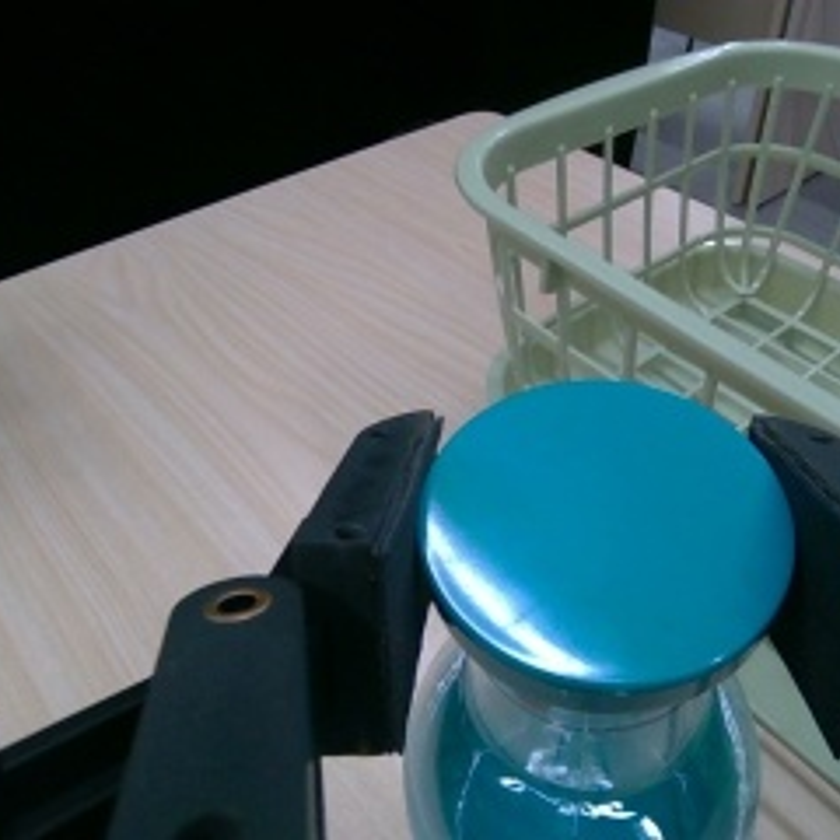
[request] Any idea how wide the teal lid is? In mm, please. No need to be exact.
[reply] roughly 37mm
